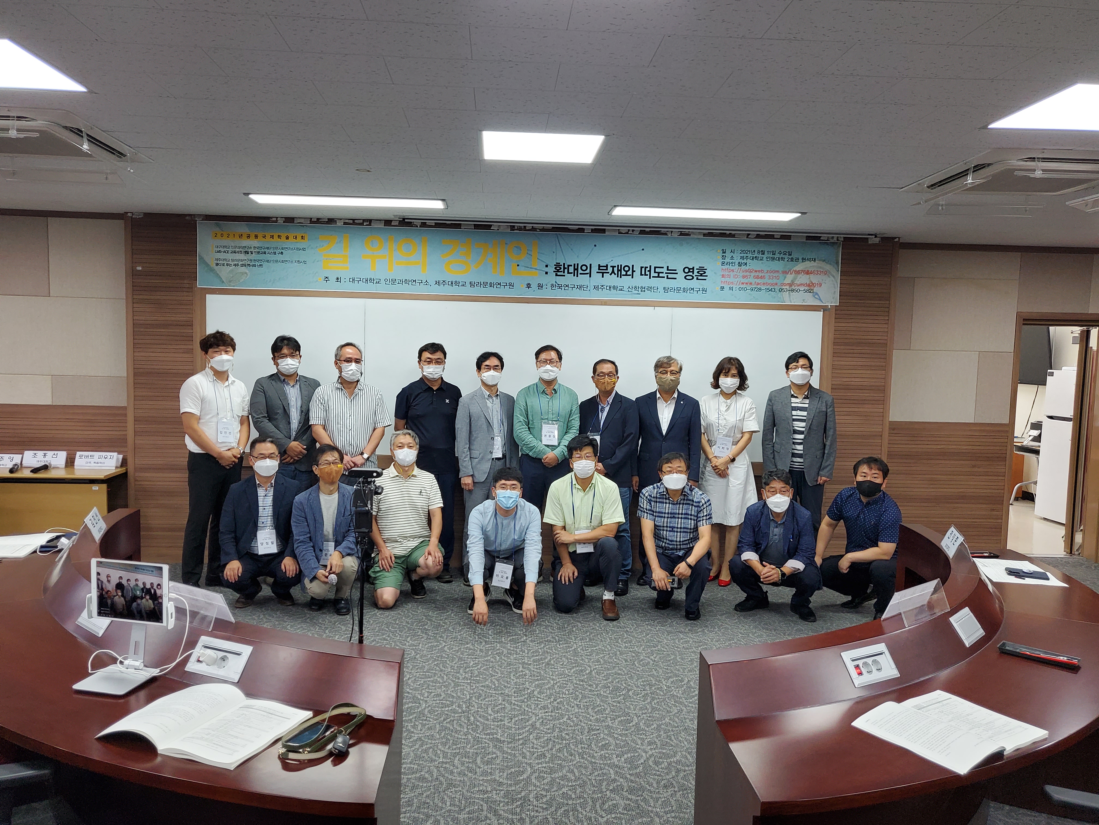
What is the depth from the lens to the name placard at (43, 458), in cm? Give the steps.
Opposite edges: (22, 458), (66, 458)
Actual span parallel to the image plane ≈ 33.0 cm
Span in pixels = 66 − 22 = 44 px
Focal length ≈ 830 px
Distance from the camera = focal length × actual span / span in pixels = 830 × 33.0 / 44 = 622.5 cm
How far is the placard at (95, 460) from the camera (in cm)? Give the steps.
Opposite edges: (74, 460), (121, 461)
Actual span parallel to the image plane ≈ 35.1 cm
Span in pixels = √((121 − 74)² + (461 − 460)²) = 47 px
Distance from the camera = focal length × actual span / span in pixels = 830 × 35.1 / 47 = 619.9 cm
